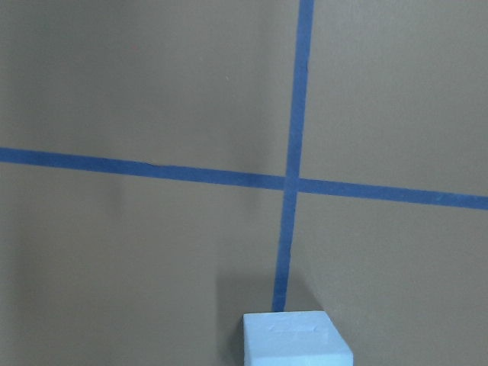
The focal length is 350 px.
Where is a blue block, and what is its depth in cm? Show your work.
Pixel: (293, 338)
Edge pixels: (244, 338), (342, 338)
Span in the image = 342 - 244 = 98 px
True span: about 6.2 cm
Depth = focal length * true span / span in the image = 350 * 6.2 / 98 = 22.1 cm
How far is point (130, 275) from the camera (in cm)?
25.3
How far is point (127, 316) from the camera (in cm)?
25.6
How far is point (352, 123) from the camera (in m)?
0.25
